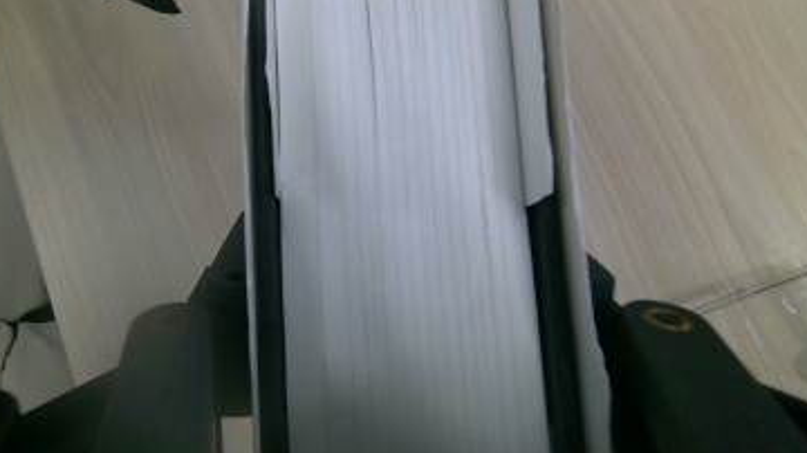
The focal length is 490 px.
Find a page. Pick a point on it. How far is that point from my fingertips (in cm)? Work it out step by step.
Where the fingertips would meet: pixel (380, 236), depth ≈ 11.2 cm
Page: pixel (418, 386), depth ≈ 7.1 cm
Ahead = object depth - fingertip depth = 7.1 - 11.2 = -4.1 cm
Right of the fingertips ≈ 0.2 cm
Down from the fingertips ≈ 2.0 cm
Distance = √(ahead² + right² + down²) = √((-4.1)² + 0.2² + 2.0²) = 4.6 cm
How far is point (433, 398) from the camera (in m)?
0.07
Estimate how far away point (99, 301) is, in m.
0.27
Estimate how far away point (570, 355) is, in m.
0.07
